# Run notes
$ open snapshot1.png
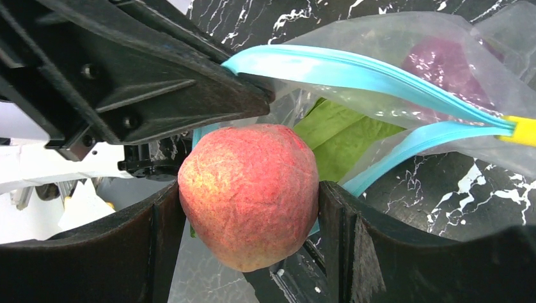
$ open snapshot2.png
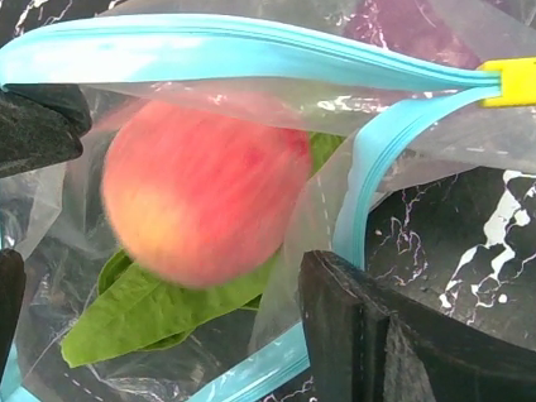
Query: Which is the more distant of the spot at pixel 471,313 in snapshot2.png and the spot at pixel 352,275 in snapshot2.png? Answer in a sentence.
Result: The spot at pixel 471,313 in snapshot2.png is the farther one.
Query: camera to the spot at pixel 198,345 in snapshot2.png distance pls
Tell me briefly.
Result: 0.379 m from the camera.
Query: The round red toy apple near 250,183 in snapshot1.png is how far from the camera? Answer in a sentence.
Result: It's about 0.113 m away.
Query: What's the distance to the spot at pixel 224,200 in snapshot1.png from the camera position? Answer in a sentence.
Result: Its depth is about 0.112 m.
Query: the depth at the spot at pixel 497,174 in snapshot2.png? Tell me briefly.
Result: Approximately 0.308 m.
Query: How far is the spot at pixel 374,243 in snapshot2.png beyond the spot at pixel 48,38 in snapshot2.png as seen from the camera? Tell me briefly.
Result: 0.224 m behind.
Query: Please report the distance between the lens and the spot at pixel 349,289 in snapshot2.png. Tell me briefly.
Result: 0.113 m or so.
